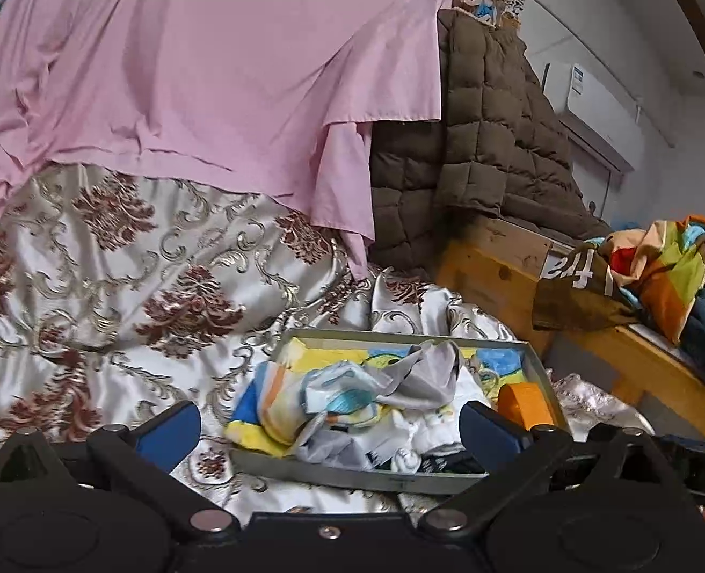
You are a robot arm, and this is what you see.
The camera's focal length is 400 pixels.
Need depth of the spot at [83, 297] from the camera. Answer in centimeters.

46.0 centimeters.

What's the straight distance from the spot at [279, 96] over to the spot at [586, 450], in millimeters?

1091 millimeters.

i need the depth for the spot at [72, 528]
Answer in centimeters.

4.5 centimeters.

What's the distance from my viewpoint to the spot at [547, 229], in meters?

0.810 meters.

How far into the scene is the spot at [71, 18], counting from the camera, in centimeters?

66.4 centimeters.

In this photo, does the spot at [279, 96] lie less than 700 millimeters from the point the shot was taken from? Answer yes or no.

No.

